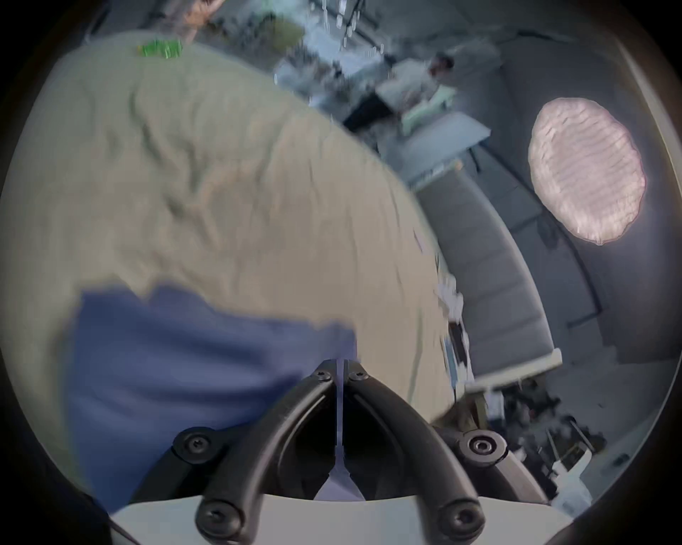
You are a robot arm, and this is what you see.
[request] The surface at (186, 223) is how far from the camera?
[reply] Roughly 15.1 cm from the viewpoint.
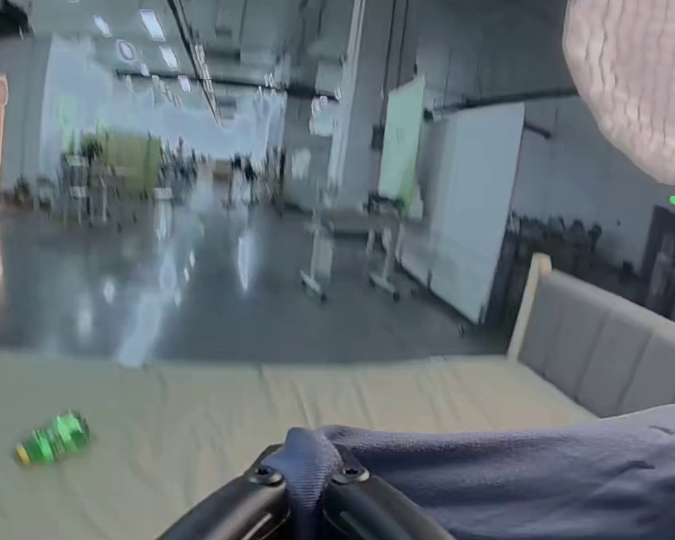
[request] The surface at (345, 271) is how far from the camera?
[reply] Roughly 435.4 cm from the viewpoint.
